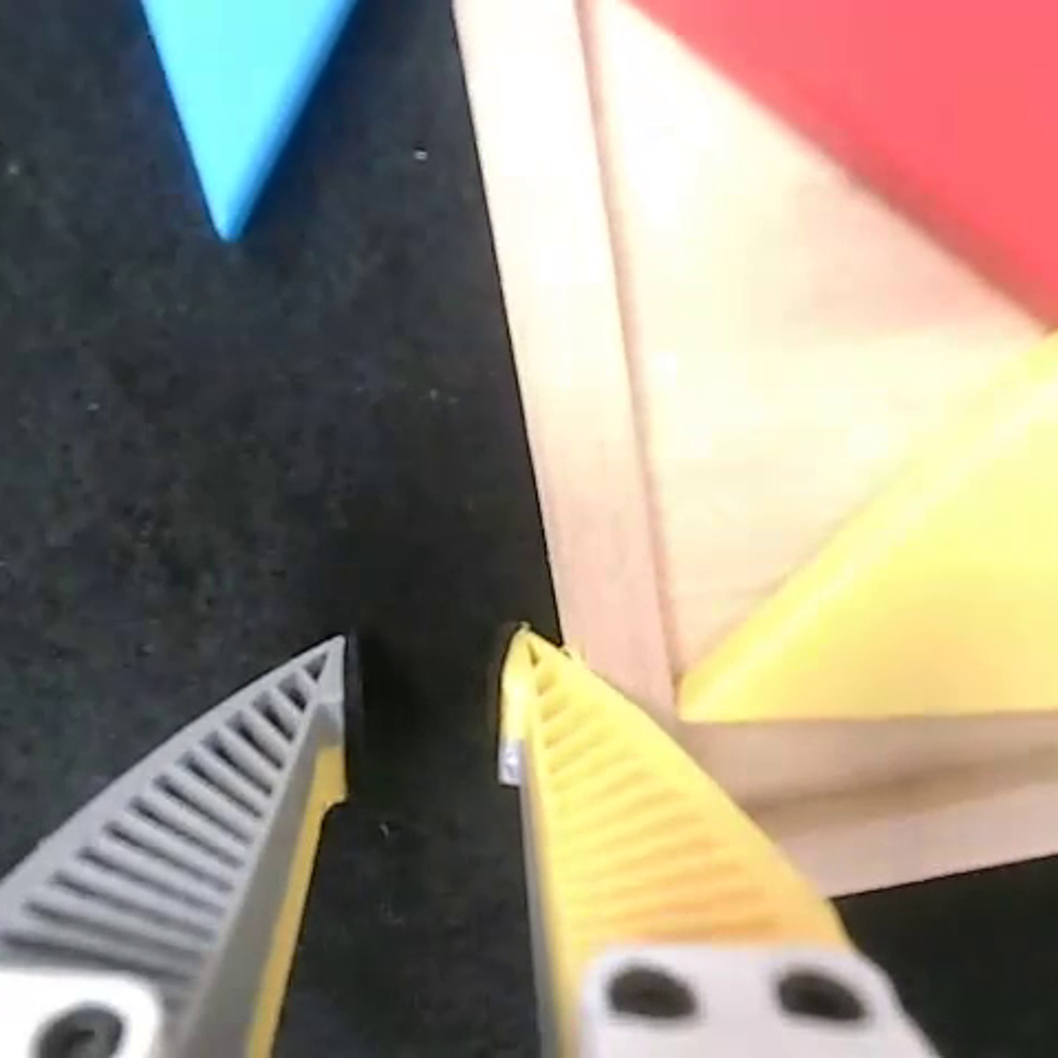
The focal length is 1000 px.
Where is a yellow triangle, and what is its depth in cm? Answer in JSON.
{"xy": [975, 594], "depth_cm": 11.3}
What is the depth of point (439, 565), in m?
0.116
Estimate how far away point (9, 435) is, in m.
0.111
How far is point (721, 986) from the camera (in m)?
0.074
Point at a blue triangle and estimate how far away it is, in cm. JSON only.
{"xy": [241, 60], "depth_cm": 9.4}
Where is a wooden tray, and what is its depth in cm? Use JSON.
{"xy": [741, 340], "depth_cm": 11.0}
